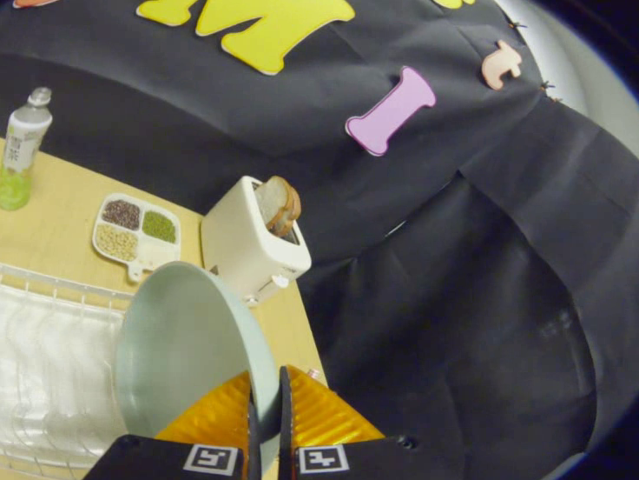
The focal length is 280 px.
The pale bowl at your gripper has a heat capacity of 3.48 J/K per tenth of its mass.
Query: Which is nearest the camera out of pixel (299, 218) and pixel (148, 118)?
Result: Pixel (148, 118)
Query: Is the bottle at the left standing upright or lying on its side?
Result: Standing upright
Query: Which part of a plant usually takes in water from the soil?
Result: The roots
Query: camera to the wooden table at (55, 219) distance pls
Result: 11 in
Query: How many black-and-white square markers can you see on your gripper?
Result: Two
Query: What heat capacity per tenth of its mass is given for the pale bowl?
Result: 3.48 J/K
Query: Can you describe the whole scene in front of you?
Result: My gripper, with its orange fingers, is at the rim of a pale bowl over a light wood-coloured tabletop. Nearby are a white toaster with bread in it, a divided dish of beans or grains, a bottle and a white wire rack. Black sheeting with colourful cut-out letters hangs behind the table.
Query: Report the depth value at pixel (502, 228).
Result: 29 in
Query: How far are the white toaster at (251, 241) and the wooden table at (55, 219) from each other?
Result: 13 in
